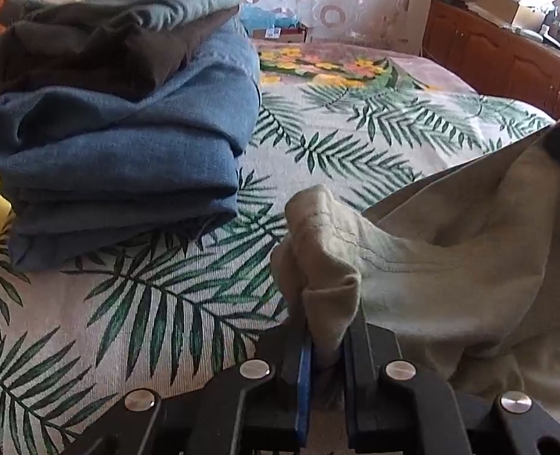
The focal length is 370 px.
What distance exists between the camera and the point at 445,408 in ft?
0.203

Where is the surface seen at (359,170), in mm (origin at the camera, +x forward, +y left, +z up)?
(291, -63, 45)

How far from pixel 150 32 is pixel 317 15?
1953 mm

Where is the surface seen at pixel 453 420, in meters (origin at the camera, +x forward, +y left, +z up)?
(0.058, -0.031, -0.037)

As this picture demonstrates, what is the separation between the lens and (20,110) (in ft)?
0.447

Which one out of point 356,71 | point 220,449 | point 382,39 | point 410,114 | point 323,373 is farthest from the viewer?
point 382,39

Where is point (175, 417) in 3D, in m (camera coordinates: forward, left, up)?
(0.070, 0.023, -0.040)

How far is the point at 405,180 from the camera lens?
0.941 ft

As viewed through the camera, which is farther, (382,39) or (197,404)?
(382,39)

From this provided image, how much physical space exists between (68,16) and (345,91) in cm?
32.2

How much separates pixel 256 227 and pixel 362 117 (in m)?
0.195

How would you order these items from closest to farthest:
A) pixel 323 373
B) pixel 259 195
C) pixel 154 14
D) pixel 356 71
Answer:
pixel 323 373 < pixel 154 14 < pixel 259 195 < pixel 356 71

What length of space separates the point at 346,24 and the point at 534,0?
3.388ft

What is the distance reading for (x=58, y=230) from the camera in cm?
17.1

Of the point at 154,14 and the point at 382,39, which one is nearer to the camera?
the point at 154,14

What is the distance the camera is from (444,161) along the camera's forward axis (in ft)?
1.028

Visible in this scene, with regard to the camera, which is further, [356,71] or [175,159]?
[356,71]

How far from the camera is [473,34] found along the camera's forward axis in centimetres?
155.2

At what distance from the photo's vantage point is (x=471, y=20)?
1.540 metres

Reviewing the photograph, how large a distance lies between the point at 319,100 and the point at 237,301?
10.47 inches

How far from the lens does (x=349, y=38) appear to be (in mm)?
1877

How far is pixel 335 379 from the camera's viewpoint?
0.098 metres

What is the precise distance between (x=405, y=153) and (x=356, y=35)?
187.4 cm
